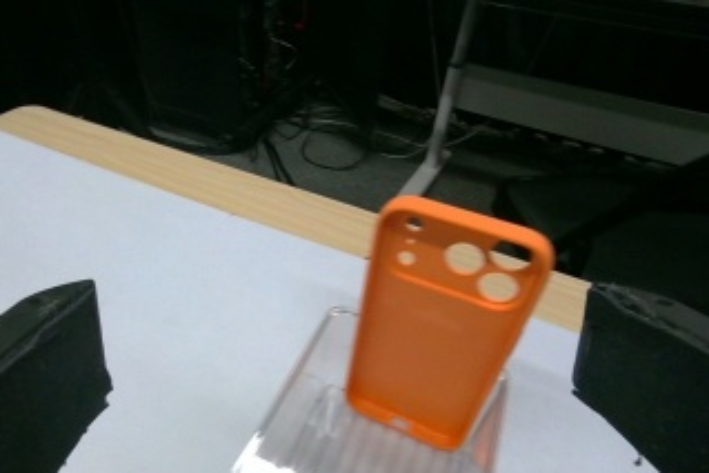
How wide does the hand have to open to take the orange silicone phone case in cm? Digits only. 7.5
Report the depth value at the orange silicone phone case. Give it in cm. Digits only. 23.3
